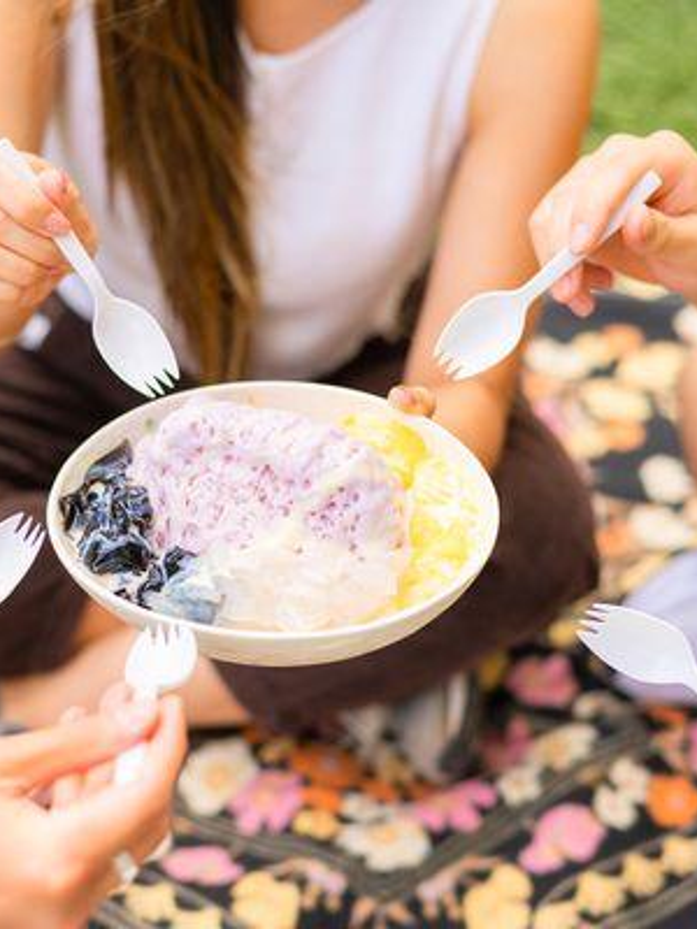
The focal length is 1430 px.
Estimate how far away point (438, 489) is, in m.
0.846
